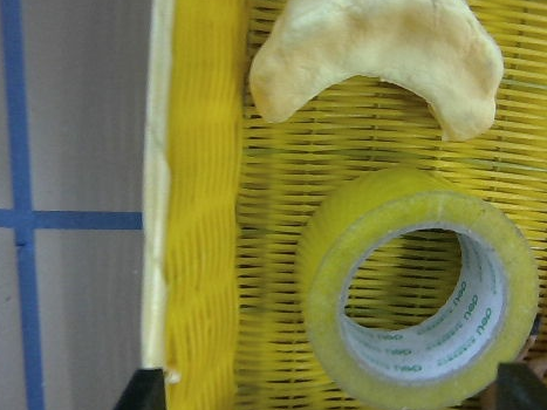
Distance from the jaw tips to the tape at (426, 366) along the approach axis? 11.0 centimeters
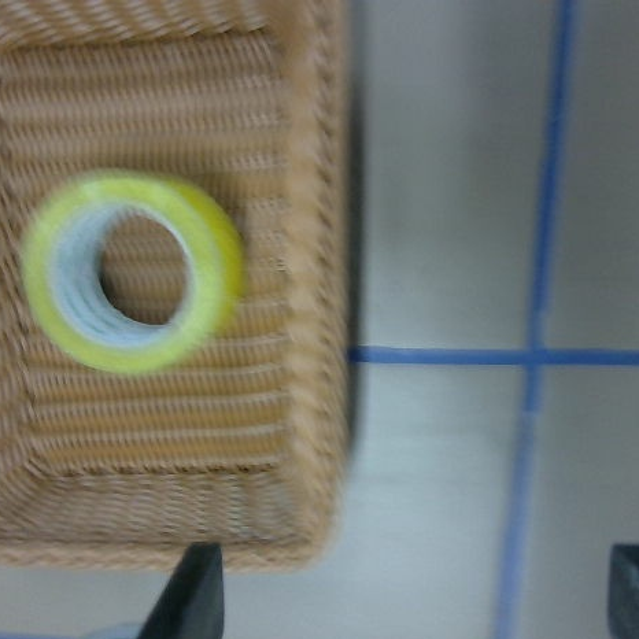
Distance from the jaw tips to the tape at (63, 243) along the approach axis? 19.4 centimeters
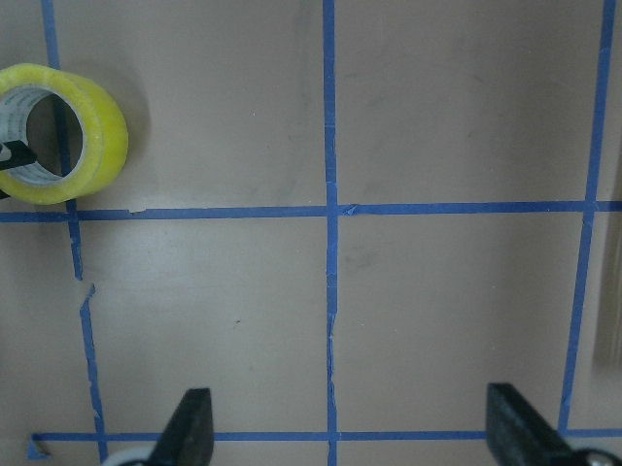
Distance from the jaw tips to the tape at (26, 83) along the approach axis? 20.7 centimeters
